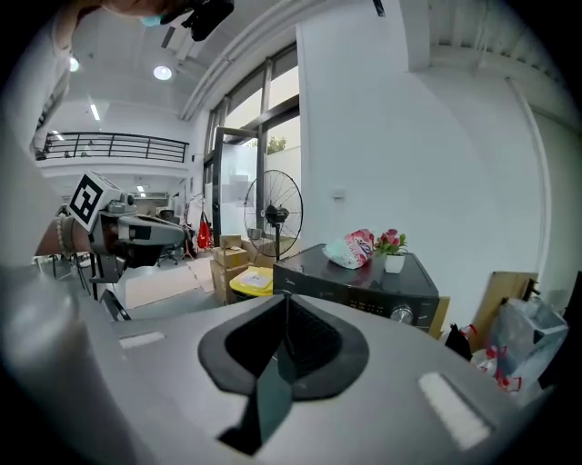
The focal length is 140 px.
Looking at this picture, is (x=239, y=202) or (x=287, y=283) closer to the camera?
(x=287, y=283)

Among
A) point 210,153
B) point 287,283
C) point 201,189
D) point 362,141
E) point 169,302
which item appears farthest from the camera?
point 201,189

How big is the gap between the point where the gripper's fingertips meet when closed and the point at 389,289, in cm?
37.6

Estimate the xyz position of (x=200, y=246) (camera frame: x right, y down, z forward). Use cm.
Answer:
(-188.8, 40.9, 262.9)

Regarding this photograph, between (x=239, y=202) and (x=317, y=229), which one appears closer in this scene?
(x=317, y=229)

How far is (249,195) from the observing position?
2064 millimetres

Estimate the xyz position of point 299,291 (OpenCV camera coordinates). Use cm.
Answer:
(4.0, 23.8, 47.6)

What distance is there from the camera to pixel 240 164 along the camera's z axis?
6.387 feet

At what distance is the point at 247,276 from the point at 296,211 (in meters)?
0.693

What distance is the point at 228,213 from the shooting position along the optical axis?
1941 mm

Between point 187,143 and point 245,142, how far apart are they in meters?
3.234

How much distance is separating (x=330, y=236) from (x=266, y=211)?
1.958ft

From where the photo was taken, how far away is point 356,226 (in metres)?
1.015

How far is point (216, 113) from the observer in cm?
298.6

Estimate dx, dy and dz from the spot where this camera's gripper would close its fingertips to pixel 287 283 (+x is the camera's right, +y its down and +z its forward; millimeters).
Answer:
(4, 168, 408)

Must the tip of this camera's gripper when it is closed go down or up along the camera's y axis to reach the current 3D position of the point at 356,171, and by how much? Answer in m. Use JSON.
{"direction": "up", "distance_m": 0.497}

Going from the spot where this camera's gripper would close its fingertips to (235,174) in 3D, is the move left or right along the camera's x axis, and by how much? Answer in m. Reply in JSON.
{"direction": "left", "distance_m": 0.805}

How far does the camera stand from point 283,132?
5.725 ft

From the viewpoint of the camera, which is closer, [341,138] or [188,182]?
[341,138]

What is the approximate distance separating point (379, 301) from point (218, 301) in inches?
65.17

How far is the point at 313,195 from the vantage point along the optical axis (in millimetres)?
1231

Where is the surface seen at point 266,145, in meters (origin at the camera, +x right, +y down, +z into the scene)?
(-0.342, -1.289, 1.954)

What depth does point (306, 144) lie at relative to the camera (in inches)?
46.91

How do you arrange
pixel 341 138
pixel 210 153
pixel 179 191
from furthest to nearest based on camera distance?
pixel 179 191
pixel 210 153
pixel 341 138

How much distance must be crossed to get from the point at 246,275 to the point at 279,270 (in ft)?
1.963

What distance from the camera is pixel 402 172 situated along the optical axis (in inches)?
30.08

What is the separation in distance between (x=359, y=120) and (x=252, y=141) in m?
1.717
